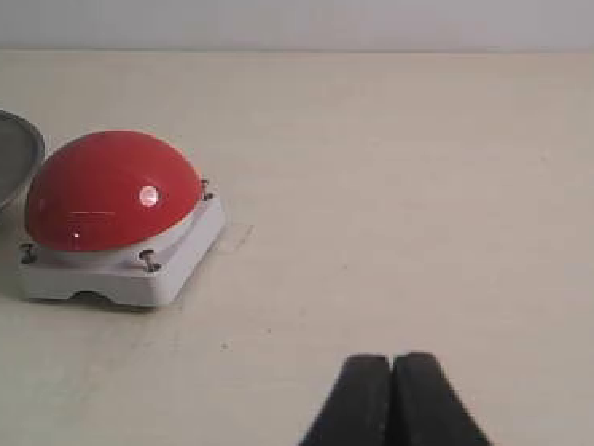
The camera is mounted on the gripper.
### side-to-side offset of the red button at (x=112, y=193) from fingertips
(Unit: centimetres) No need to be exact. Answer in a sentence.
Seen from the wrist camera, the red button at (x=112, y=193) is offset from the fingertips by 13 centimetres left.

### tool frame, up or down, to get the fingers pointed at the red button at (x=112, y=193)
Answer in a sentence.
For pointing at the red button at (x=112, y=193), the required vertical shift in the gripper's frame is down.

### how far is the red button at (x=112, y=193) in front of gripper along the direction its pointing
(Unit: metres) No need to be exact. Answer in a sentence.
The forward distance from the fingertips along the gripper's pointing direction to the red button at (x=112, y=193) is 0.27 metres.

